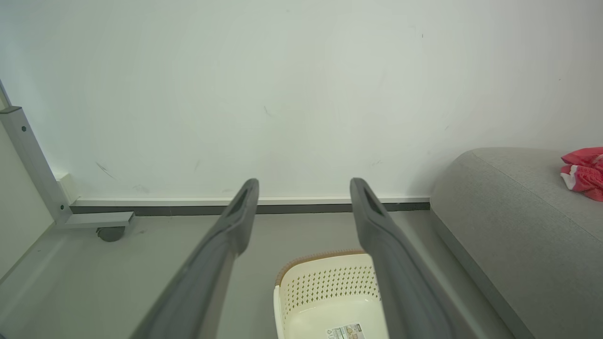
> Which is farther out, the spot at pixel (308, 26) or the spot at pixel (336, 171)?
the spot at pixel (336, 171)
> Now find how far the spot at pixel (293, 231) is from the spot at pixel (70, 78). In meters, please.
0.685 m
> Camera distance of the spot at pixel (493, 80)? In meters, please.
0.654 m
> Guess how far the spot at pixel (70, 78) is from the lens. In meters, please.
0.490 m
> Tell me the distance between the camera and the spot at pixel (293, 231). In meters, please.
0.738 m
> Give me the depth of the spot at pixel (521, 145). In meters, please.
0.790 m
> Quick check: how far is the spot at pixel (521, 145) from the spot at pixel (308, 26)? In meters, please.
0.847 m
